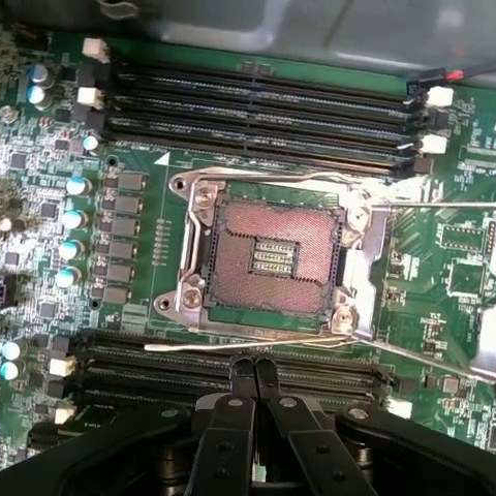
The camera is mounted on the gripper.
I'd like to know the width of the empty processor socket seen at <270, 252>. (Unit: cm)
5.7 centimeters
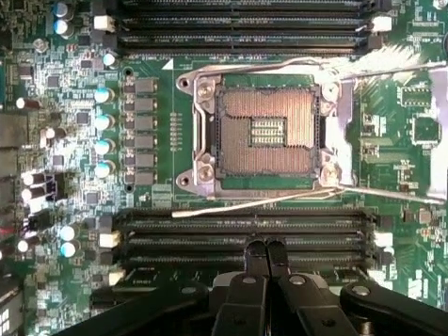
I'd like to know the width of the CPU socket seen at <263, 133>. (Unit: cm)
8.4 centimeters
